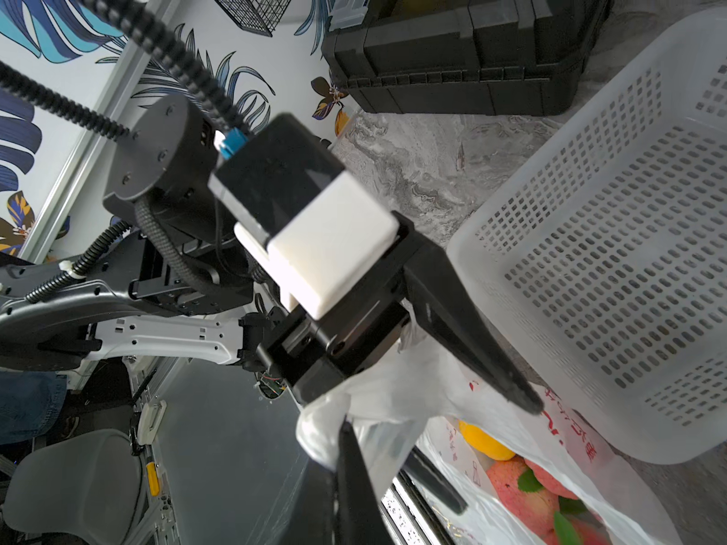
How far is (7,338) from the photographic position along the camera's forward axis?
25.4cm

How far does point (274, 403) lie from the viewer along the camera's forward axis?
599mm

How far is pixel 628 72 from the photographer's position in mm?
354

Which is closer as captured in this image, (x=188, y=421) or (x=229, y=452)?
(x=229, y=452)

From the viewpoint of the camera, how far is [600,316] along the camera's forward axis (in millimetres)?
399

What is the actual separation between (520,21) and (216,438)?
84.4cm

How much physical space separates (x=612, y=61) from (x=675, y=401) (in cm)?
42.8

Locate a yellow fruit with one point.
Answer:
[482, 444]

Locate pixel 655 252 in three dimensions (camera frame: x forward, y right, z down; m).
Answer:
(0.384, 0.335, -0.022)

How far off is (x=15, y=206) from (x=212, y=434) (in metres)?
0.537

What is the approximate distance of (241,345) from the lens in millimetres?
478

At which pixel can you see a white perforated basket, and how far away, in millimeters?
(623, 236), 403 millimeters

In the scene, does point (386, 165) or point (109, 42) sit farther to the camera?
point (386, 165)

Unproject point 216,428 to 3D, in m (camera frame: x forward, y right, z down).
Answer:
(0.658, -0.330, 0.324)

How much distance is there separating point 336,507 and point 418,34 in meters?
0.527

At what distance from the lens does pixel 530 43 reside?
0.380 m

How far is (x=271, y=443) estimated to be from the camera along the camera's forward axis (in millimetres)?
577

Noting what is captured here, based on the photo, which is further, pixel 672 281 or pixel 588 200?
pixel 588 200

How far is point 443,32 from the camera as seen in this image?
1.369 feet
